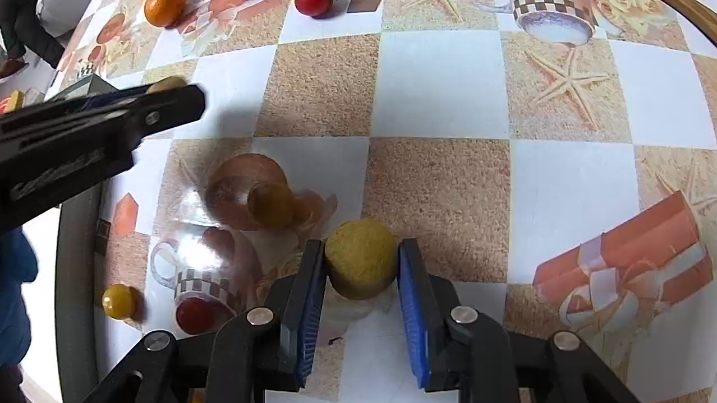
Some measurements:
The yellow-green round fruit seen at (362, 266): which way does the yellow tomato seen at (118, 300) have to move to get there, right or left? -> right
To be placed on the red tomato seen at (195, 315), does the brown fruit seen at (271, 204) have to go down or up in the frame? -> down
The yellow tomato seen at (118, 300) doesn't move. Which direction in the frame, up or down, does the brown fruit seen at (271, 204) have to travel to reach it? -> down
